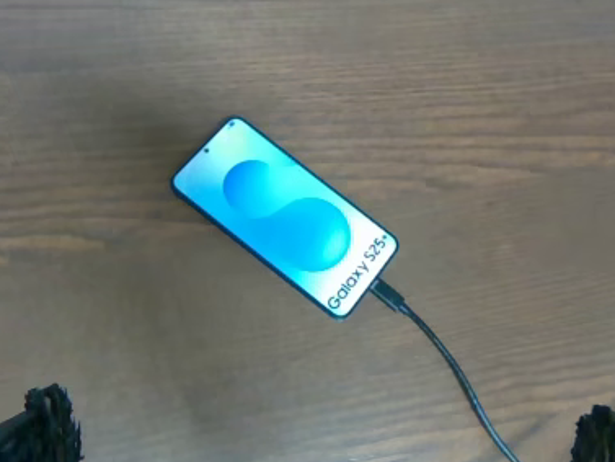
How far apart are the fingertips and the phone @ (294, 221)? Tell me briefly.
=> The distance separating the phone @ (294, 221) from the fingertips is 287 mm.
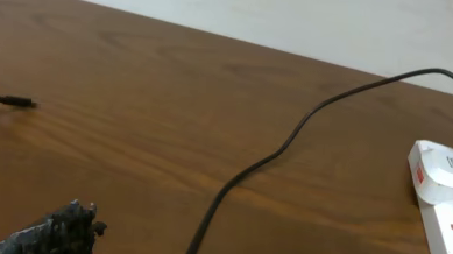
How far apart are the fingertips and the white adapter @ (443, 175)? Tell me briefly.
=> The distance separating the white adapter @ (443, 175) from the fingertips is 279 mm.
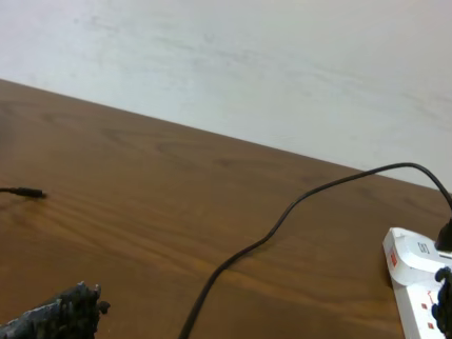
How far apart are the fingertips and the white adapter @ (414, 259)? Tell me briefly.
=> The distance separating the white adapter @ (414, 259) from the fingertips is 278 mm.
